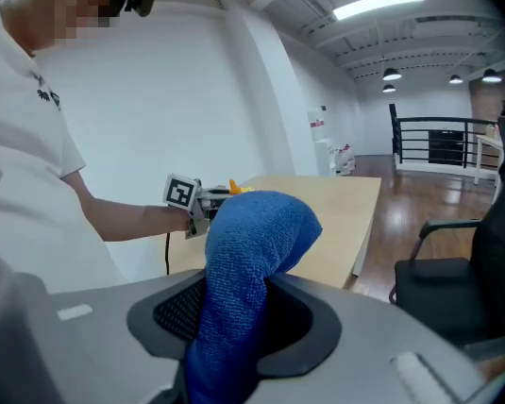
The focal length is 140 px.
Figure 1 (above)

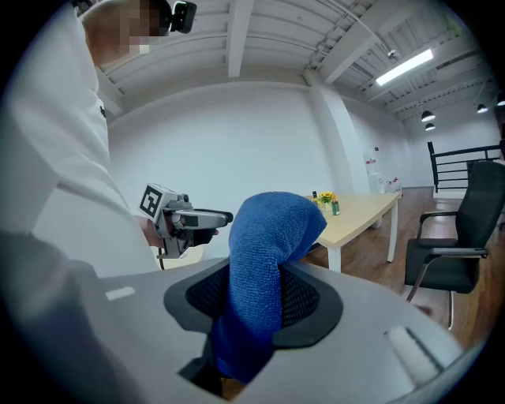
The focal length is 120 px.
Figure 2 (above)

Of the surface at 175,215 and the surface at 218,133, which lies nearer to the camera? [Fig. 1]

The surface at 175,215 is nearer.

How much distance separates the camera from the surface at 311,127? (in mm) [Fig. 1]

The surface at 311,127 sits about 1785 mm away.

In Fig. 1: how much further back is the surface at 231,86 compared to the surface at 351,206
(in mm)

555 mm, approximately.

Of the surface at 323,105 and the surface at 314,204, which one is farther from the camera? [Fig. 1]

The surface at 323,105 is the farther one.

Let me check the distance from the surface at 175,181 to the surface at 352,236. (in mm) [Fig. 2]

roughly 1684 mm

